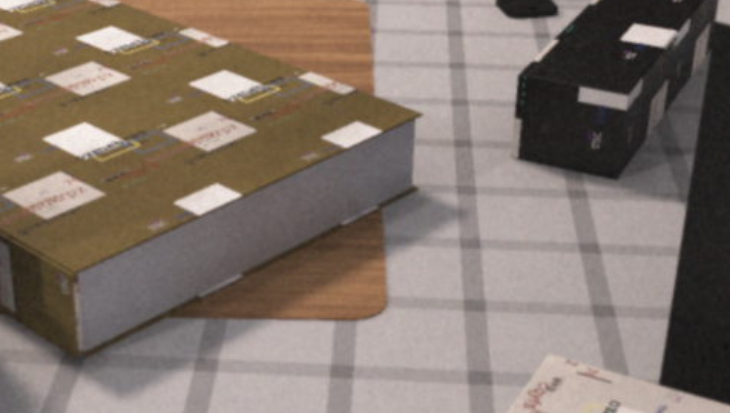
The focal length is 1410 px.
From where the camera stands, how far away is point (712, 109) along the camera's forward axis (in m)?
0.396

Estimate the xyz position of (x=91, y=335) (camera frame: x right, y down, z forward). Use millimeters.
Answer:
(-88, 41, 448)

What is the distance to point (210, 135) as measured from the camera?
0.521 m

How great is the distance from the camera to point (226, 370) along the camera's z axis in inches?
17.51

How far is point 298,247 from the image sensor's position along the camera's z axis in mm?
512

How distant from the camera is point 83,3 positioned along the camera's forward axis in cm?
64.4

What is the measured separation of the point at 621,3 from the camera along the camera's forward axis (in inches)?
25.40

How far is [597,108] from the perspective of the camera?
562mm

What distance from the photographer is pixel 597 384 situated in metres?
0.407

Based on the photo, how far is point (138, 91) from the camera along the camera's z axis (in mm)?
556

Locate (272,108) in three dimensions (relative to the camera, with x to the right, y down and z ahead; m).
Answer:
(-0.036, -0.038, 0.544)
